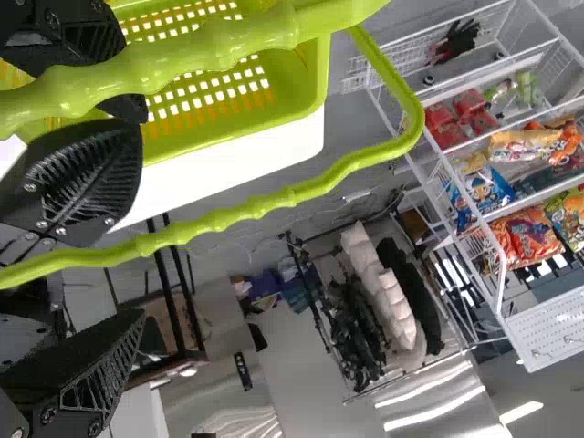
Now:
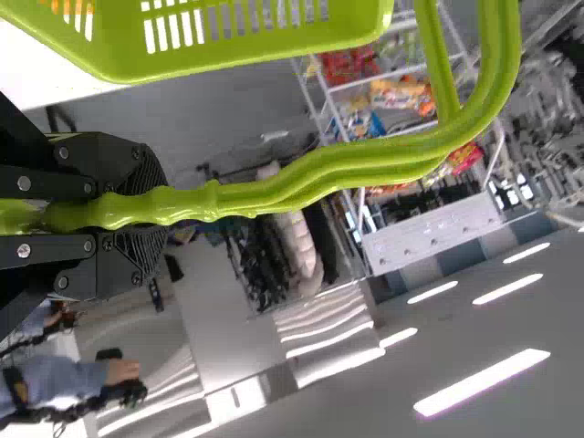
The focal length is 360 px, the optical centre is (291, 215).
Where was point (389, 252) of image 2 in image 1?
[542, 340]
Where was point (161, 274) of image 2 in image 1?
[247, 347]
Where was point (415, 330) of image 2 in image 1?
[540, 405]
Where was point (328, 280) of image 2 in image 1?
[433, 351]
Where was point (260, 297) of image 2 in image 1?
[357, 375]
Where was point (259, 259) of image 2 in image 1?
[352, 331]
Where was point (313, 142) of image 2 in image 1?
[396, 198]
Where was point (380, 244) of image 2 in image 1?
[529, 328]
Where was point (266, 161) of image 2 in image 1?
[348, 221]
